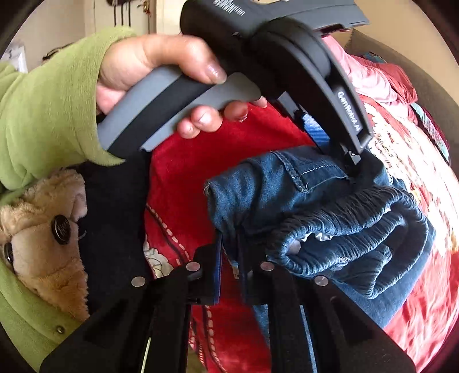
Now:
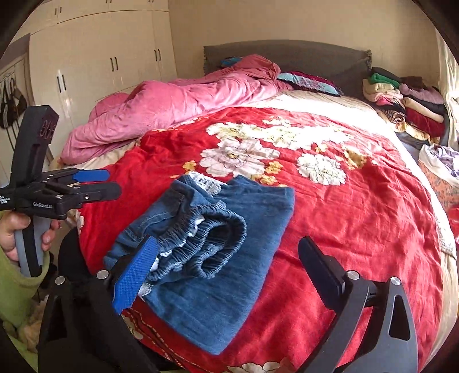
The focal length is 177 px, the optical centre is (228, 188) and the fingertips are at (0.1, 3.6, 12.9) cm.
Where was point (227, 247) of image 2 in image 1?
[398, 262]
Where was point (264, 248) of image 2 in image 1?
[410, 285]
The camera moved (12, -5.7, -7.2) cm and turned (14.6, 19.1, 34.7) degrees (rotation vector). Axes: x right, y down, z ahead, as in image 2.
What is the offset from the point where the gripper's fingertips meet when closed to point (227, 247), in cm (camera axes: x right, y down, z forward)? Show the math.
Same point in image 1: (398, 262)
Lens distortion: too large to triangulate
Estimated depth ≈ 18.5 cm
Right of the camera ≈ 0.0 cm
Down from the camera ≈ 6.3 cm
Offset = (right, down, depth) - fingertips = (0.0, 6.3, 18.5) - (0.1, 3.6, 12.9) = (-0.1, 2.7, 5.6) cm
Between the fingers? no
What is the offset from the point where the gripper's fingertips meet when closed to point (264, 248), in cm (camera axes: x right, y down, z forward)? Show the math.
Same point in image 1: (410, 285)
Lens distortion: too large to triangulate
Estimated depth ≈ 18.8 cm
Right of the camera ≈ 4.1 cm
Down from the camera ≈ 6.7 cm
Offset = (right, down, depth) - fingertips = (4.1, 6.7, 18.8) - (0.1, 3.6, 12.9) = (4.0, 3.1, 5.9) cm
Between the fingers? no
